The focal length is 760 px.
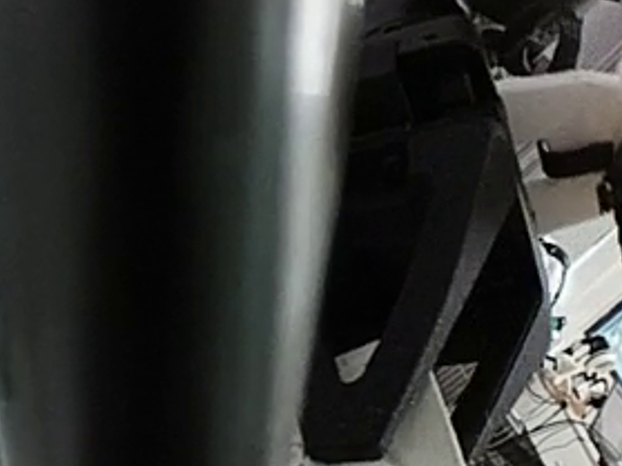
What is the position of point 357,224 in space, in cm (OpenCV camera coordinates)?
(1.1, -0.2, 17.6)

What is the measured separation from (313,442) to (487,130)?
0.250ft

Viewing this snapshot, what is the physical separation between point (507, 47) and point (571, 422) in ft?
8.899

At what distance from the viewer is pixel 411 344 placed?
14.5cm

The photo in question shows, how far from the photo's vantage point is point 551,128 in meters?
0.188

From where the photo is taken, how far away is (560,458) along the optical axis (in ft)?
10.934

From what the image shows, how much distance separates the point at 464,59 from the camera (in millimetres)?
179

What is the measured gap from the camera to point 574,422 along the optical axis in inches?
104.75

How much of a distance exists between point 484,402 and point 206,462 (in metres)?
0.150

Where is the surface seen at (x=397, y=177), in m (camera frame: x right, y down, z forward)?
(0.020, -0.012, 0.170)

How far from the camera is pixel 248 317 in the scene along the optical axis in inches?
1.66

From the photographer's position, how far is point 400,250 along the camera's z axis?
16.8 centimetres

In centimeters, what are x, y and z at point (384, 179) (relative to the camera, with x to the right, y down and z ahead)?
(1.7, -1.2, 17.3)

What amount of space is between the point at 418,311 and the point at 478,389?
0.049 meters

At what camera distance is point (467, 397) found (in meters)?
0.185

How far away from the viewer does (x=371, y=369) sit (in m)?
0.144
